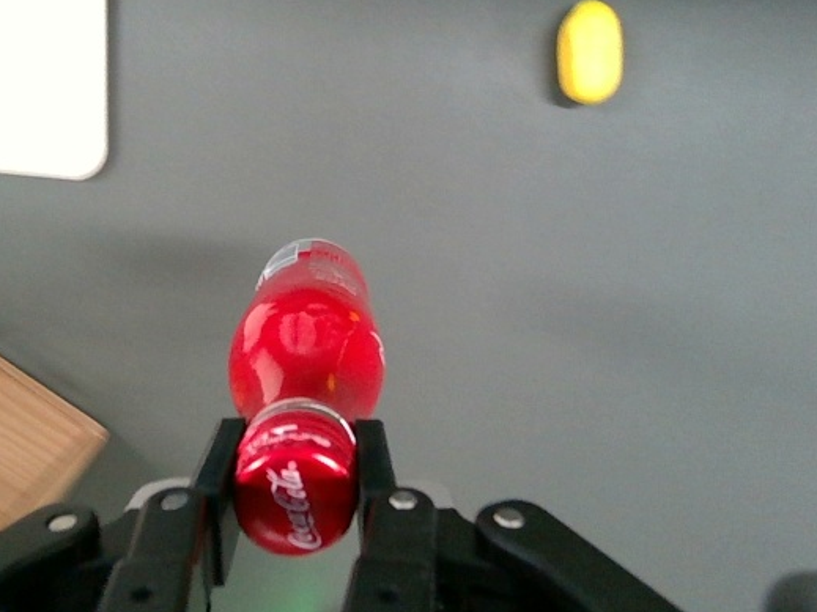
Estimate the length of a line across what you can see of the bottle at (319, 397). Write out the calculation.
True size: about 4.2 cm
Opposite edges: (233, 397), (378, 397)
Apparent size = 378 - 233 = 145 px
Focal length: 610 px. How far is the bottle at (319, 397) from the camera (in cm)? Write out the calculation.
Distance = focal length * true size / apparent size = 610 * 4.2 / 145 = 17.7 cm
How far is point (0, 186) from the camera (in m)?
0.604
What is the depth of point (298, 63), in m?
0.562
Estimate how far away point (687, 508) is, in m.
0.651
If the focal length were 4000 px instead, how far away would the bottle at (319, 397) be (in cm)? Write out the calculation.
Distance = focal length * true size / apparent size = 4000 * 4.2 / 145 = 115.9 cm
